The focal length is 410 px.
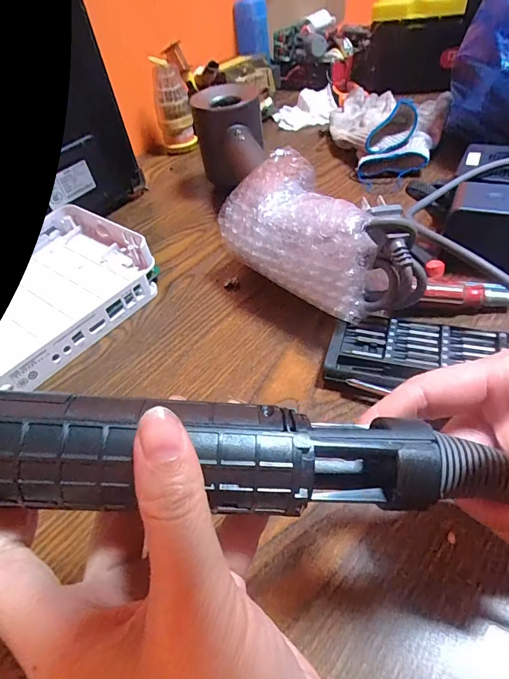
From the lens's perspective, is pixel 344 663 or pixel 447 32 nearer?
pixel 344 663

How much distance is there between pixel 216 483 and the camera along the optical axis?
4.73 inches

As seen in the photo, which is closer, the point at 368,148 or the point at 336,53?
the point at 368,148

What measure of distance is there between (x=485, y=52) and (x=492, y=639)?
19.21 inches

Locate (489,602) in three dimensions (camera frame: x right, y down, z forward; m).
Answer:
(0.106, 0.118, 0.183)

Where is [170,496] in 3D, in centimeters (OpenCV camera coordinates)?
(-2.2, 4.1, 10.5)

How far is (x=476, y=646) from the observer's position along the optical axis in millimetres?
173

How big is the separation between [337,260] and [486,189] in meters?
0.162

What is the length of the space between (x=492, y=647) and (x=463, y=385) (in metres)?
0.117

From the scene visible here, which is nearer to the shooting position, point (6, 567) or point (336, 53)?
point (6, 567)

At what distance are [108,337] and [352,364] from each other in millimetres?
200

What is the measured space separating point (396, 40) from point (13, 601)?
78.2 centimetres

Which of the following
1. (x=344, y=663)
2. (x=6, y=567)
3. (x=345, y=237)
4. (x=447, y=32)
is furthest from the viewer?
(x=447, y=32)

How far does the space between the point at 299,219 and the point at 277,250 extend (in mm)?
29

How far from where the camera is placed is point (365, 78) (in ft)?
2.479

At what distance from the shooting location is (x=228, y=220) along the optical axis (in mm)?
341

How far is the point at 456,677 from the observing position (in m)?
0.168

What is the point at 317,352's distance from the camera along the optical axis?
0.994 feet

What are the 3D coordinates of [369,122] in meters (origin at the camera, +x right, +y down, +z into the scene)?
(0.144, -0.272, 0.510)

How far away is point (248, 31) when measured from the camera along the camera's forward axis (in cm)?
66.1

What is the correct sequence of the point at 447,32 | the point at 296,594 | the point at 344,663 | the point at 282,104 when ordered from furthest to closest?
1. the point at 282,104
2. the point at 447,32
3. the point at 296,594
4. the point at 344,663

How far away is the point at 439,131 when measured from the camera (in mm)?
509

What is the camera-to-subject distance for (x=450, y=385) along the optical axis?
156 mm
